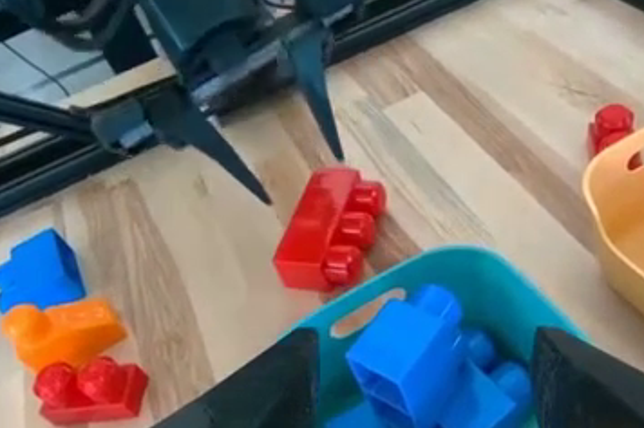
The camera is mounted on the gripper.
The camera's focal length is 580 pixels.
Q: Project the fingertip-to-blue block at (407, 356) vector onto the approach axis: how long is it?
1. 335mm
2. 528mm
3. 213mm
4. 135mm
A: 4
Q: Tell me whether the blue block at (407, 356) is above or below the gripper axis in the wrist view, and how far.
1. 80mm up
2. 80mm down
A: 2
